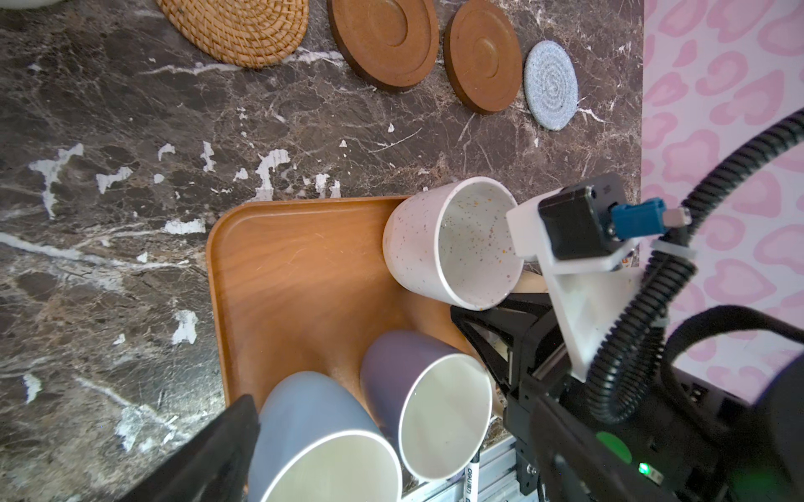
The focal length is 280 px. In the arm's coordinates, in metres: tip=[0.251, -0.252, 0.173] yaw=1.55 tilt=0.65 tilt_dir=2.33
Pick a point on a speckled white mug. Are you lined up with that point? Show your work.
Speckled white mug: at (436, 270)
Going straight down, the gripper lands at: (296, 311)
Error right in the picture ≈ 0.074 m
Error up in the picture ≈ 0.036 m
Picture right, in the arm's axes = (cos(yaw), sin(yaw)) = (cos(1.55), sin(1.55)) = (0.021, 1.000)
Picture up, in the arm's axes = (-sin(yaw), cos(yaw)) = (-1.000, 0.021)
Move = error right × picture right + error up × picture up = 0.074 × (0.021, 1.000) + 0.036 × (-1.000, 0.021) = (-0.034, 0.075) m
Goal = tip + move = (0.251, -0.252) + (-0.034, 0.075) = (0.217, -0.177) m
Length of the move = √((-0.034)² + 0.075²) = 0.082 m
Lined up (within 0.02 m)? 0.082 ≥ 0.02, so no
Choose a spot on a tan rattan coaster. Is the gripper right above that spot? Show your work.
Tan rattan coaster: at (249, 34)
Going straight down, the gripper lands at: (296, 311)
Error right in the picture ≈ -0.032 m
Error up in the picture ≈ 0.199 m
Picture right, in the arm's axes = (cos(yaw), sin(yaw)) = (cos(1.55), sin(1.55)) = (0.021, 1.000)
Picture up, in the arm's axes = (-sin(yaw), cos(yaw)) = (-1.000, 0.021)
Move = error right × picture right + error up × picture up = -0.032 × (0.021, 1.000) + 0.199 × (-1.000, 0.021) = (-0.200, -0.028) m
Goal = tip + move = (0.251, -0.252) + (-0.200, -0.028) = (0.051, -0.280) m
Length of the move = √((-0.200)² + (-0.028)²) = 0.202 m
Lined up (within 0.02 m)? 0.202 ≥ 0.02, so no
